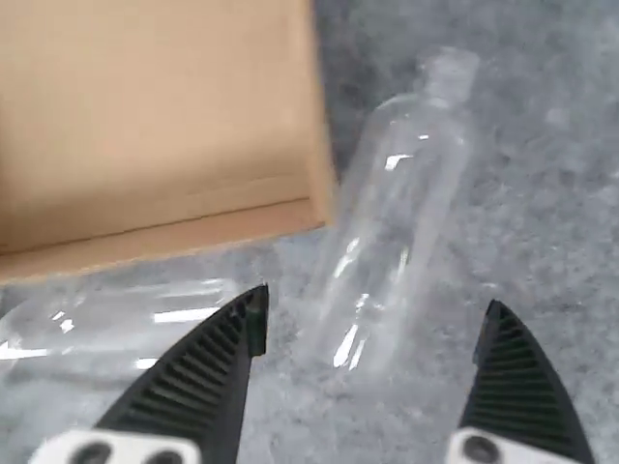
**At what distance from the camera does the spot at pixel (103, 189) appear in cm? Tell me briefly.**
Looks like 19.6 centimeters.

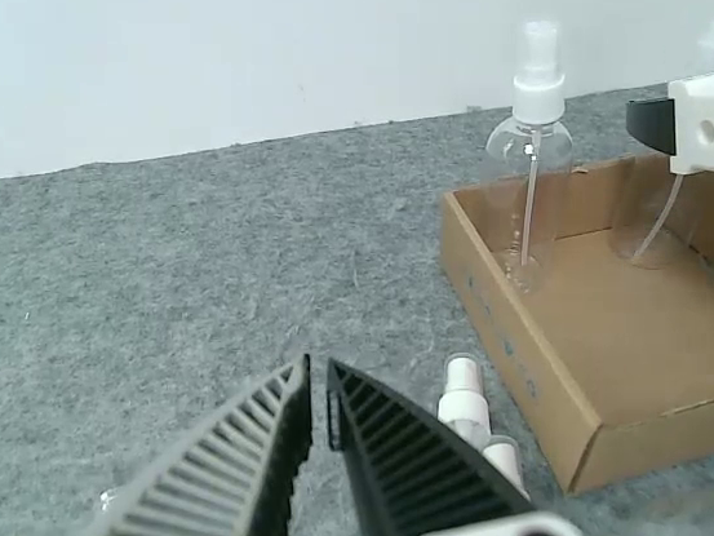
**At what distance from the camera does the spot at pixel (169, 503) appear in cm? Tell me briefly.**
Looks like 8.8 centimeters.

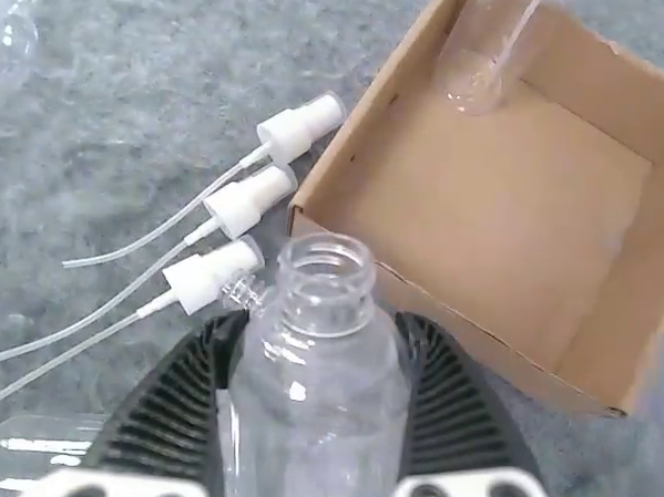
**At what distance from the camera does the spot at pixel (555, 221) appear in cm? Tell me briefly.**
Looks like 33.9 centimeters.

